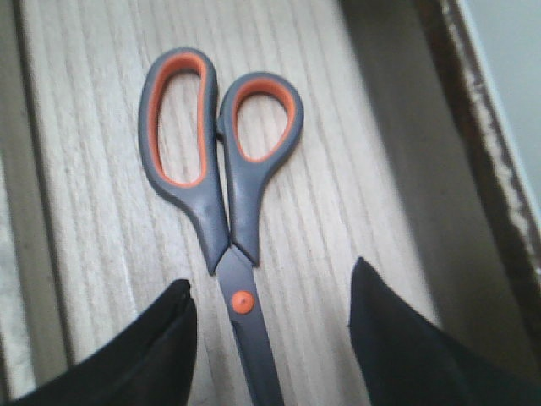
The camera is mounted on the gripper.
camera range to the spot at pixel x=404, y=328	8 centimetres.
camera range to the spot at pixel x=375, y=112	23 centimetres.
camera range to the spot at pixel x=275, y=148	20 centimetres.
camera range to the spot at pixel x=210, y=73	20 centimetres.
